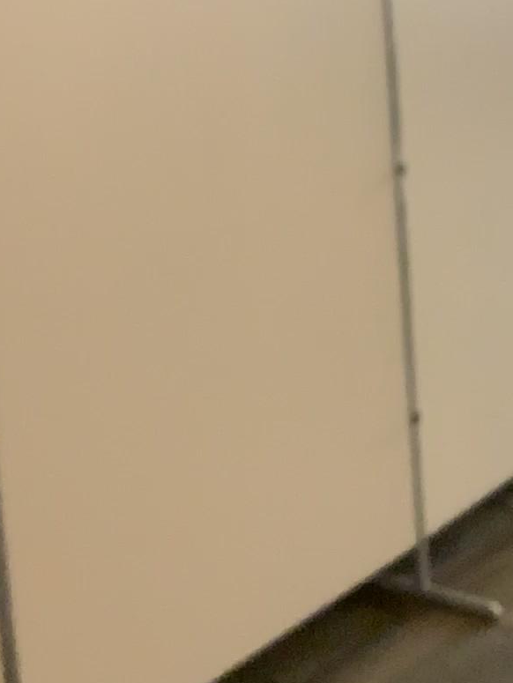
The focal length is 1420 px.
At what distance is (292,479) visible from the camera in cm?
310

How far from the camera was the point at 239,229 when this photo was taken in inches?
113

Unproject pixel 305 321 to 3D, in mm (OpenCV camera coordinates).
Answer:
(105, -43, 3064)

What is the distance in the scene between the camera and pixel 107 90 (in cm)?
254

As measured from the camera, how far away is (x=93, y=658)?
106 inches

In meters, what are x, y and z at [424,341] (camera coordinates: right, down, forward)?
(0.40, 0.00, 3.41)

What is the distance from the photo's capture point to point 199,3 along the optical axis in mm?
2687

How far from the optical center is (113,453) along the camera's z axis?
8.75 feet

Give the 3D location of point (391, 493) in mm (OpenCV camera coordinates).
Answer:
(319, 356, 3403)

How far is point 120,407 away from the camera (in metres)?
2.66

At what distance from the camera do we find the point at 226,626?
117 inches

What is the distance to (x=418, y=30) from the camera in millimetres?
3265
